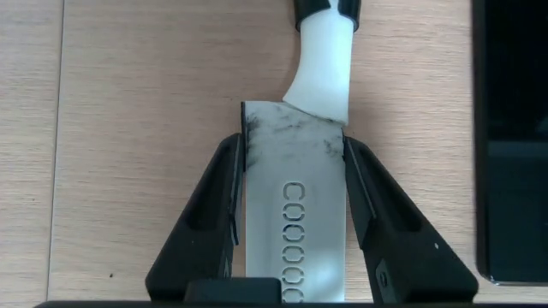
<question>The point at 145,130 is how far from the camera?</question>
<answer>0.158 meters.</answer>
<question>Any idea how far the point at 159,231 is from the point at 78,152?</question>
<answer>0.064 meters.</answer>
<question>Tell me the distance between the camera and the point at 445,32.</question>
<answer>0.154 meters.</answer>
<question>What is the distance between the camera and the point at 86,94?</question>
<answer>0.158 meters.</answer>
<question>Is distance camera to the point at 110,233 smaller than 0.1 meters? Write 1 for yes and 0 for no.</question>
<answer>0</answer>
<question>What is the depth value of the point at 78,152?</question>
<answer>0.156 meters.</answer>
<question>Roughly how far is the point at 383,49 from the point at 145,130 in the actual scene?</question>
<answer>0.142 meters.</answer>
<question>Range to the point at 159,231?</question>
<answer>0.154 meters.</answer>
